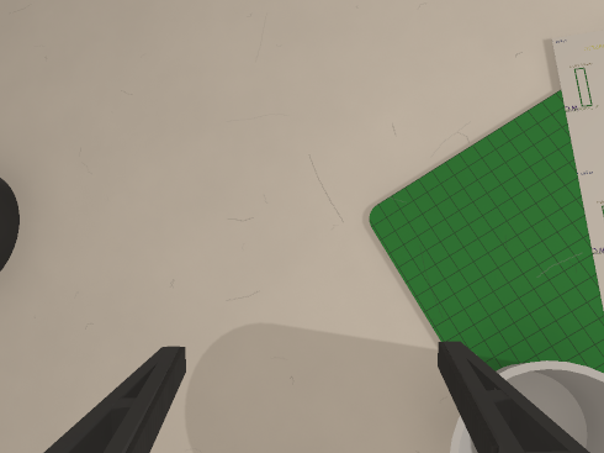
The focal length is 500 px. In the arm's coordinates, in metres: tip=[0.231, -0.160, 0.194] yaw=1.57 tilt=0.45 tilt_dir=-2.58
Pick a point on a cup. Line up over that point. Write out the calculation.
Cup: pixel (586, 412)
Spot straight below the gripper: (382, 317)
Gap right in the picture ≈ 0.098 m
Gap up in the picture ≈ -0.043 m
Picture right, in the arm's axes = (cos(yaw), sin(yaw)) = (cos(1.57), sin(1.57)) = (0.001, 1.000)
Picture up, in the arm's axes = (-sin(yaw), cos(yaw)) = (-1.000, 0.001)
Move = gap right × picture right + gap up × picture up = 0.098 × (0.001, 1.000) + (-0.043) × (-1.000, 0.001) = (0.043, 0.098) m
Goal = tip + move = (0.231, -0.160) + (0.043, 0.098) = (0.274, -0.062) m
Distance to move = √(0.043² + 0.098²) = 0.107 m
Lined up before moving (within 0.02 m)? 0.107 ≥ 0.02, so no
